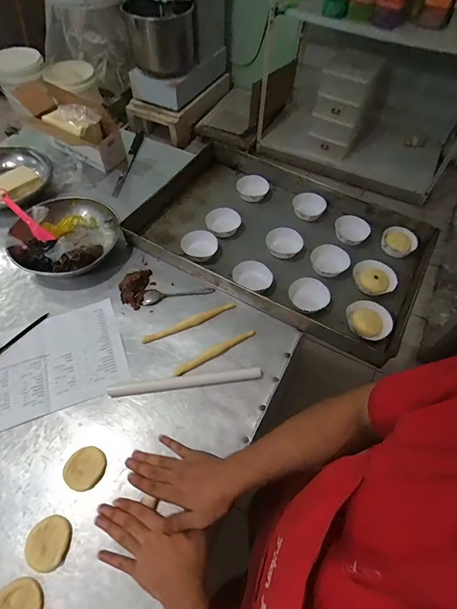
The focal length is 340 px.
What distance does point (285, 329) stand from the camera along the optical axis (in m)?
0.730

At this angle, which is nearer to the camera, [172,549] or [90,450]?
[172,549]

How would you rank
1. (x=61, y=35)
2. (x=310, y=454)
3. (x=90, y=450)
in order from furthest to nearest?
(x=61, y=35)
(x=90, y=450)
(x=310, y=454)

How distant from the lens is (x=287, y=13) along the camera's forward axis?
179.7 cm

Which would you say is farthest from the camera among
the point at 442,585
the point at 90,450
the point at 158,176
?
the point at 158,176

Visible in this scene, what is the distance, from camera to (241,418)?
62.6 cm

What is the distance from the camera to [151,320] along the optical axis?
73.2 centimetres

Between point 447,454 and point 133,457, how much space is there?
46.1cm

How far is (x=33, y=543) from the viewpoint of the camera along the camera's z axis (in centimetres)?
51.4

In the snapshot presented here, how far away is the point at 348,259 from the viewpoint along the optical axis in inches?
31.66

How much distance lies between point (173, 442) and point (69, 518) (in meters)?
0.191

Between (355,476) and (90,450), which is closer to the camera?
(355,476)

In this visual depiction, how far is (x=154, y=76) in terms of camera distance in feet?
7.122

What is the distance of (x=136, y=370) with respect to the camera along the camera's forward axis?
0.669 meters

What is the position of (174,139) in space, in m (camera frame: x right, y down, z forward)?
(-0.382, -1.161, 2.429)

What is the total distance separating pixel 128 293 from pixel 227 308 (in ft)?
0.709

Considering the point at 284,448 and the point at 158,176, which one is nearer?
the point at 284,448

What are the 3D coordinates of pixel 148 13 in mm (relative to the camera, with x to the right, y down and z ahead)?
(-429, -1564, 1852)

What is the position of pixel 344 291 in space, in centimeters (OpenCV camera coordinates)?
(25.8, -2.9, 76.7)

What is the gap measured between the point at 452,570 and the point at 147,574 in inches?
16.95

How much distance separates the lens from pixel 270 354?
698mm

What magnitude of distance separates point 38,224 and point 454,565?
909 millimetres

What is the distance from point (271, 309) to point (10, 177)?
0.746 m
